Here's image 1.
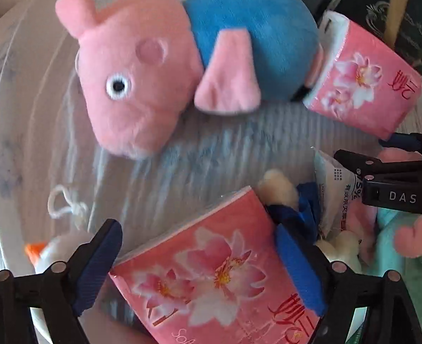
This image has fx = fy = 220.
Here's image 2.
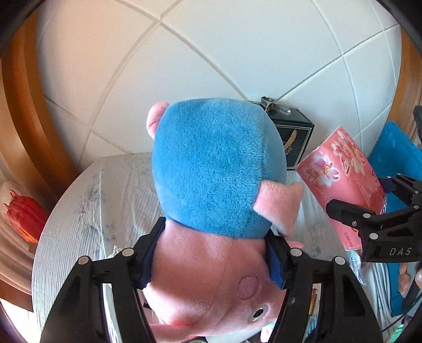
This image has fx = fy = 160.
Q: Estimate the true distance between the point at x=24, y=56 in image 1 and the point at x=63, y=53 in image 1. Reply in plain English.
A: The actual distance between the point at x=24, y=56 in image 1 and the point at x=63, y=53 in image 1 is close to 59 millimeters.
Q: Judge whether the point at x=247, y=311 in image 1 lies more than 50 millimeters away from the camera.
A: Yes
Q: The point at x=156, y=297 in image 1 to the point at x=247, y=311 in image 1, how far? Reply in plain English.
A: The real-world distance between the point at x=156, y=297 in image 1 and the point at x=247, y=311 in image 1 is approximately 51 millimeters.
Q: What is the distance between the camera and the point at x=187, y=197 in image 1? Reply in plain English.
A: The point at x=187, y=197 in image 1 appears at a camera distance of 151 millimeters.
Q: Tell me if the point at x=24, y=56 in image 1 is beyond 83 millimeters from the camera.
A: Yes
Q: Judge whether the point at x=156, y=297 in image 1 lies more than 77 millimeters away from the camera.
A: Yes
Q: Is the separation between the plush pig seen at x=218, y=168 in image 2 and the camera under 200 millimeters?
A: Yes
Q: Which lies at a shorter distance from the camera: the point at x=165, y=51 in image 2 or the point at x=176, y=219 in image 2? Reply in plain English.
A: Of the point at x=165, y=51 in image 2 and the point at x=176, y=219 in image 2, the lower depth value goes to the point at x=176, y=219 in image 2.
